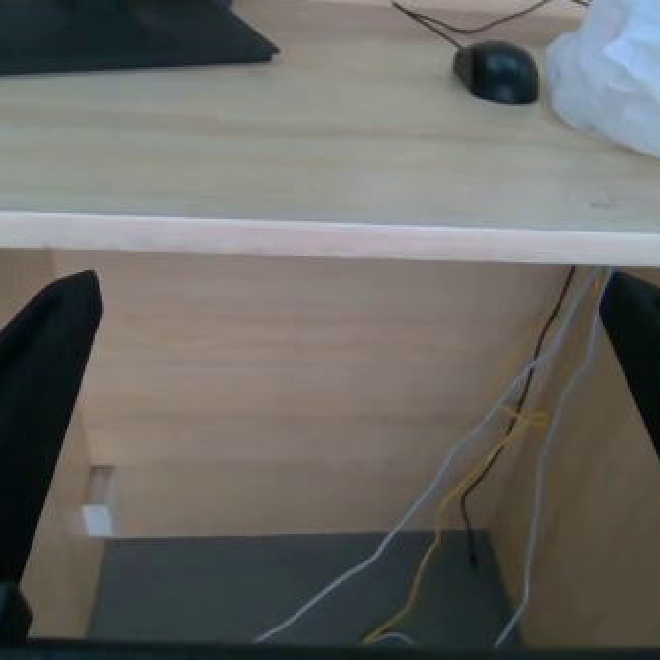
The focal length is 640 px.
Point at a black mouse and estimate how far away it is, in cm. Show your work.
Location: (495, 66)
Edge pixels: (456, 72), (538, 72)
Apparent size = 538 - 456 = 82 px
Actual size ≈ 6.0 cm
Distance from the camera = focal length * actual size / apparent size = 640 * 6.0 / 82 = 46.8 cm
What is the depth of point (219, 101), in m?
0.41
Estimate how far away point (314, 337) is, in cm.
93.6
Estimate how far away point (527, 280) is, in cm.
90.1
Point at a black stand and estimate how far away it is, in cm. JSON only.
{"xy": [140, 18], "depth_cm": 50.2}
